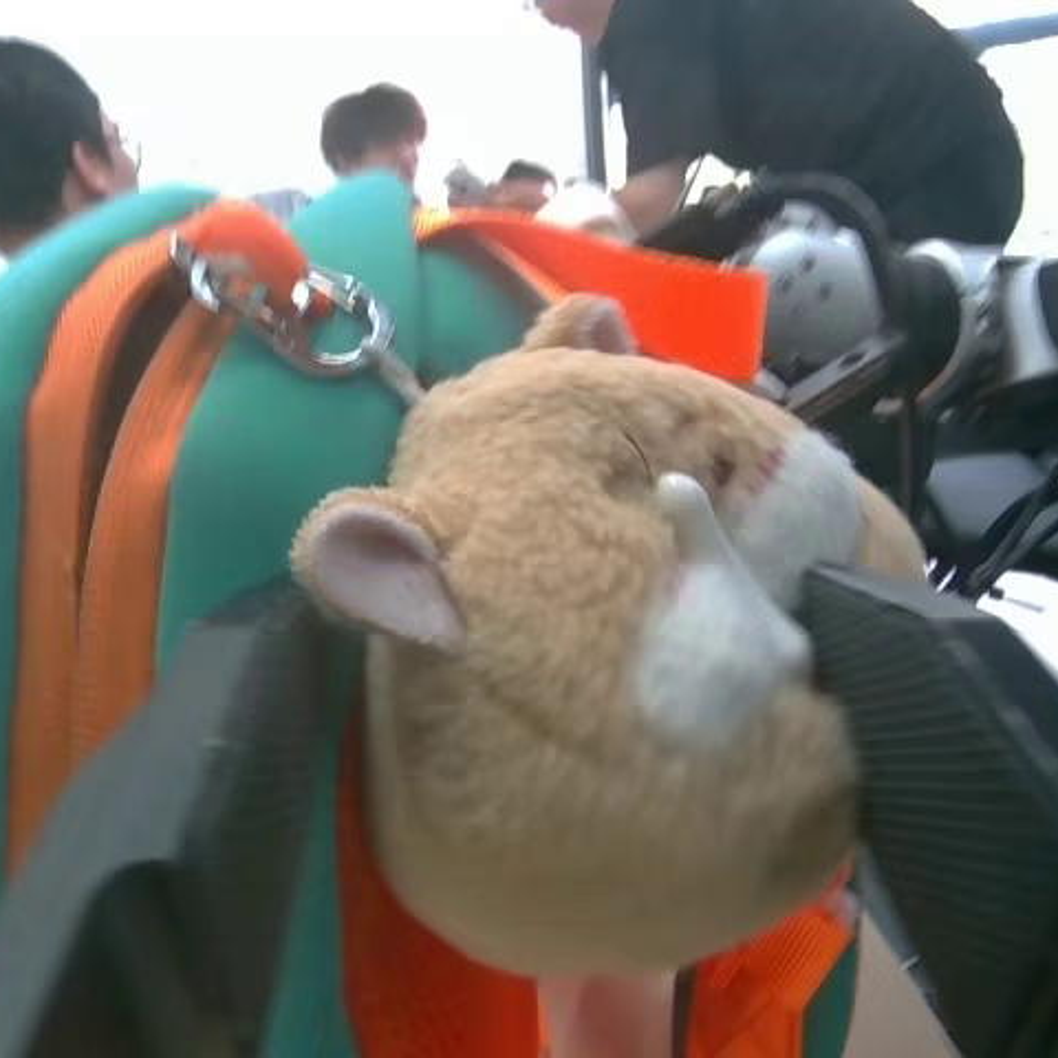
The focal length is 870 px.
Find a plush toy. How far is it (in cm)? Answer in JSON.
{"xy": [611, 761], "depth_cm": 8.0}
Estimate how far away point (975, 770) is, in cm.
6.8
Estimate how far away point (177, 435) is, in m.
0.10
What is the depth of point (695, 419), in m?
0.10
